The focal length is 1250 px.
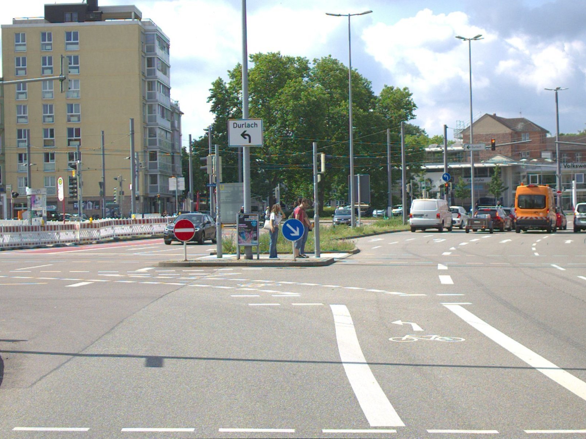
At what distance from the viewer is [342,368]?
40.5ft

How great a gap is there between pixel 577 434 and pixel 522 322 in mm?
8603

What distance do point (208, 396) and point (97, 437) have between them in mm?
2052

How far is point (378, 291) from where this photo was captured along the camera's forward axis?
23079mm

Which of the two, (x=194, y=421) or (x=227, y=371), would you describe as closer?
(x=194, y=421)

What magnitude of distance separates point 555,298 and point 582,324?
4755mm

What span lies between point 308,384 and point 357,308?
27.3ft

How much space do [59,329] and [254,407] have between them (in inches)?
260

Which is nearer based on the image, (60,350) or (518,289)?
(60,350)

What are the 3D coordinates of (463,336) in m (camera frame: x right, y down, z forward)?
(2.09, 1.43, 15.44)

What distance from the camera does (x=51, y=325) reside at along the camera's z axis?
1645cm

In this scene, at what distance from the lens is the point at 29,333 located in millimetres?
15465

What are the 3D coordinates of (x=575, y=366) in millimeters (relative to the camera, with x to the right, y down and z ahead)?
(2841, 1465, 12645)

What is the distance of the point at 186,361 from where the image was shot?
1273 cm

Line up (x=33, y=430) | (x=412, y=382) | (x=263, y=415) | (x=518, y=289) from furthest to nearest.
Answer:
(x=518, y=289) → (x=412, y=382) → (x=263, y=415) → (x=33, y=430)

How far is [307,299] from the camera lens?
21153mm

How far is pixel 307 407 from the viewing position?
9.90m

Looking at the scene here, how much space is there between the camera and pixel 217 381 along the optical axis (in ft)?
36.9

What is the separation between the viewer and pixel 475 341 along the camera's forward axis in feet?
48.6

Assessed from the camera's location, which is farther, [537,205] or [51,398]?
[537,205]

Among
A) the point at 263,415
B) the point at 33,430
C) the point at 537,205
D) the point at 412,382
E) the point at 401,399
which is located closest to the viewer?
the point at 33,430

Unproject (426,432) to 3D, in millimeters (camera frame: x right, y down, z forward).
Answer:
(929, 1469, 8719)

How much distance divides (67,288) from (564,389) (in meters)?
14.2
